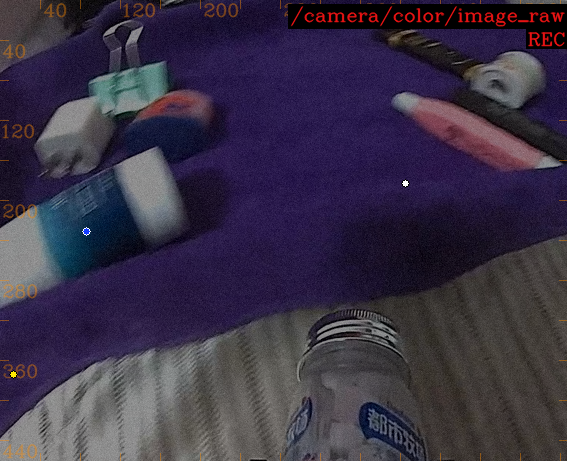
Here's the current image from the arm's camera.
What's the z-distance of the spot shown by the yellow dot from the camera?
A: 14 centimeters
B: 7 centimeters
A
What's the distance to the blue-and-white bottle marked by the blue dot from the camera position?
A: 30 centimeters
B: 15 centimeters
B
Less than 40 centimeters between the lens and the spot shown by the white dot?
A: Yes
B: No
A
